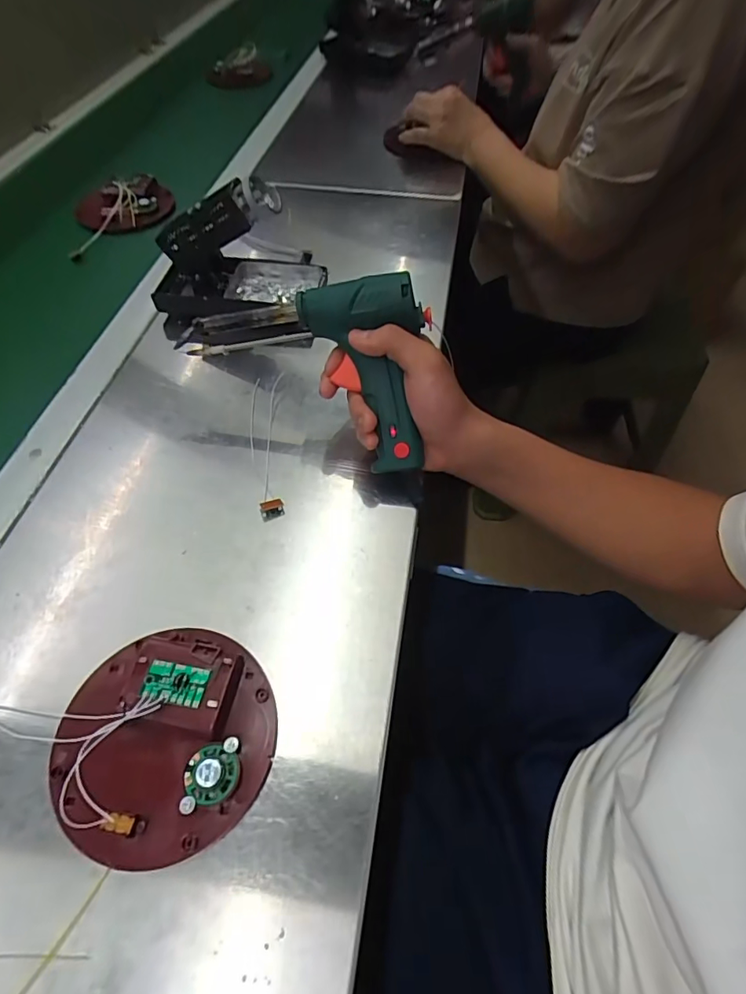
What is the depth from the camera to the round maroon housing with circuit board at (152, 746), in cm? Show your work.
Edges: (162, 631), (162, 869)
Real size across the view ≈ 13.4 cm
Apparent size = 869 - 631 = 238 px
Focal length ≈ 490 px
Distance from the camera = focal length × real size / apparent size = 490 × 13.4 / 238 = 27.6 cm
